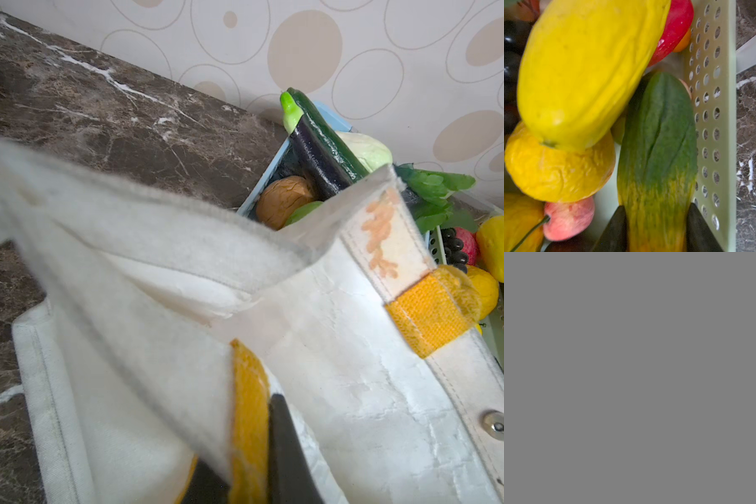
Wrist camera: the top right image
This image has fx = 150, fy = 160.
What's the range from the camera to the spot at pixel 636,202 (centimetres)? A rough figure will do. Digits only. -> 7
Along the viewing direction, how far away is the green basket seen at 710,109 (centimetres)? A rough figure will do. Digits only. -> 11
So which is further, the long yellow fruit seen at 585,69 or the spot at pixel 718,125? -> spot at pixel 718,125
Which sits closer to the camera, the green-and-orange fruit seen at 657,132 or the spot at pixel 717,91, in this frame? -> green-and-orange fruit seen at 657,132
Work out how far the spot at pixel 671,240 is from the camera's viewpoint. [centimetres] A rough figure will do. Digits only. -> 7
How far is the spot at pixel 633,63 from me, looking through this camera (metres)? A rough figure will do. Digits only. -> 0.07
